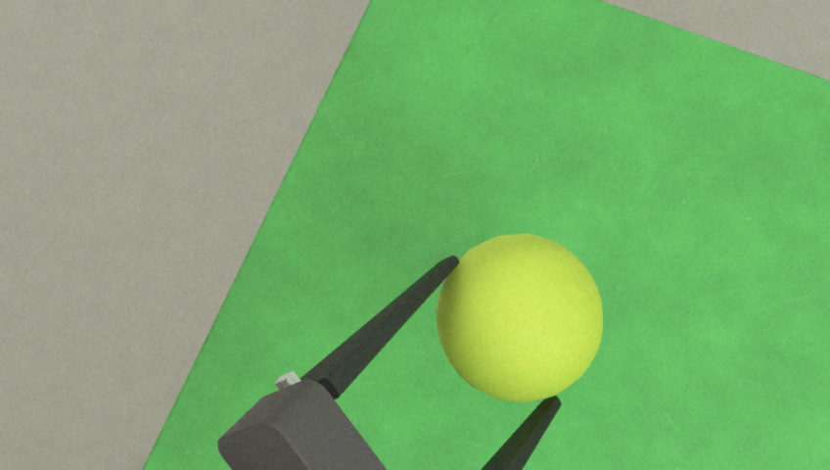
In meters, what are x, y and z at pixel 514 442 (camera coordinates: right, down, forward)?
(0.046, 0.096, 0.651)

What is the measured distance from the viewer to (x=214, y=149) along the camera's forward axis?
1.765 m

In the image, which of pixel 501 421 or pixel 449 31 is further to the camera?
pixel 449 31

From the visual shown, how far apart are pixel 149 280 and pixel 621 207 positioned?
0.983 metres

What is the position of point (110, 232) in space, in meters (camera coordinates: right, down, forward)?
(-0.374, -0.003, 1.724)

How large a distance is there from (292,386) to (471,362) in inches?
4.15

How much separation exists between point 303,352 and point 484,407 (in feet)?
0.350

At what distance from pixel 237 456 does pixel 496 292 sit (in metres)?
0.142

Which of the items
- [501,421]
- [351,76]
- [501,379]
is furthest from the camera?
[351,76]

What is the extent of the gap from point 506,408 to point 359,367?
0.214 meters

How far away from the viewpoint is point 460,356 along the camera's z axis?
0.650 metres

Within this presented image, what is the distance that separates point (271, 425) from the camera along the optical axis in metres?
0.547

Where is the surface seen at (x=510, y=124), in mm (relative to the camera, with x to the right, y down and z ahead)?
(58, -66, 847)

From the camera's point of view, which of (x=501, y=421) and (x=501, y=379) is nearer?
(x=501, y=379)

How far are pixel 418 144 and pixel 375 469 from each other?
1.027 ft

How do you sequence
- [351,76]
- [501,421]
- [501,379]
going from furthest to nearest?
[351,76]
[501,421]
[501,379]

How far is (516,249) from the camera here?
0.649 metres

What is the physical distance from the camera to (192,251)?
5.628 ft

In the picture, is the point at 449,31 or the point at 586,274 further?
the point at 449,31

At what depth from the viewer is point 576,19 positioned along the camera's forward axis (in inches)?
34.38

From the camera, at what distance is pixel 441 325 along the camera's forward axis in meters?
0.657

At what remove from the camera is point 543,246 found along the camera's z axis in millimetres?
654

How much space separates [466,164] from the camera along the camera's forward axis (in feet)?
2.748
